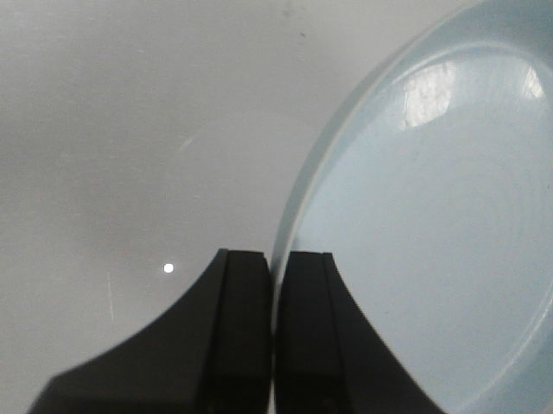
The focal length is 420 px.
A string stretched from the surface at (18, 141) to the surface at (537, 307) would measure 0.252 m.
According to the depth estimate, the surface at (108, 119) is 0.218 m from the camera.
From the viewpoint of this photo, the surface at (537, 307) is 0.190 m away.
